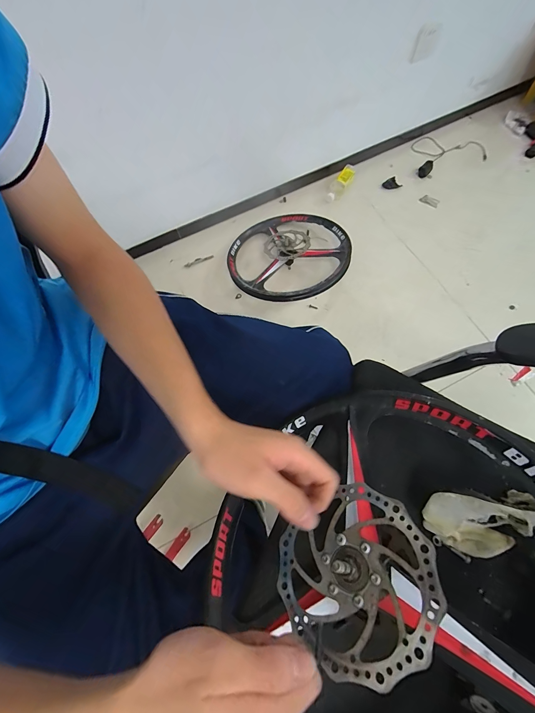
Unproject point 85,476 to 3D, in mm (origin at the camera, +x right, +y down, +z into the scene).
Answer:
(-223, 148, 364)

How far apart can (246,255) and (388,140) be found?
0.762 meters

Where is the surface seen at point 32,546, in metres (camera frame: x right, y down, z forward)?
(-0.271, 0.219, 0.342)

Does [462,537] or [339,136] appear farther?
[339,136]

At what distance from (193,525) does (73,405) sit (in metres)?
0.579

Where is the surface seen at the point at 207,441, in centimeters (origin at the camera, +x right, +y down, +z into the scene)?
(-4.9, 7.0, 24.3)

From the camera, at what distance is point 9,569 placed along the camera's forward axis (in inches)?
12.72

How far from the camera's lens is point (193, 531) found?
2.548 feet

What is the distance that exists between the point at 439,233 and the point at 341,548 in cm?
125.2

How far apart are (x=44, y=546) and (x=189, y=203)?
0.867 metres

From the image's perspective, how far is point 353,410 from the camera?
16.50 inches

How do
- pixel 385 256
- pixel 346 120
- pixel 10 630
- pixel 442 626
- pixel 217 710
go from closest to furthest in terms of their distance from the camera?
pixel 217 710, pixel 442 626, pixel 10 630, pixel 385 256, pixel 346 120

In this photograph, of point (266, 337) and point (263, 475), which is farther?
point (266, 337)

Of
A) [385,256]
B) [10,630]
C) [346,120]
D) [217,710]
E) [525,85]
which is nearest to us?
[217,710]

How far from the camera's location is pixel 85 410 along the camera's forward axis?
14.68 inches

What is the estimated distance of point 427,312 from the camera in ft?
3.318

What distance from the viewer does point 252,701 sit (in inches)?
7.01

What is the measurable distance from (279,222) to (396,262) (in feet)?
1.457

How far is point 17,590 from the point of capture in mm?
318

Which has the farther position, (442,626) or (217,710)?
(442,626)

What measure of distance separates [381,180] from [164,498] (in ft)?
4.662

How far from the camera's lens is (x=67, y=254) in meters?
0.288

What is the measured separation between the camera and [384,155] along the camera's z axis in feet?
4.099
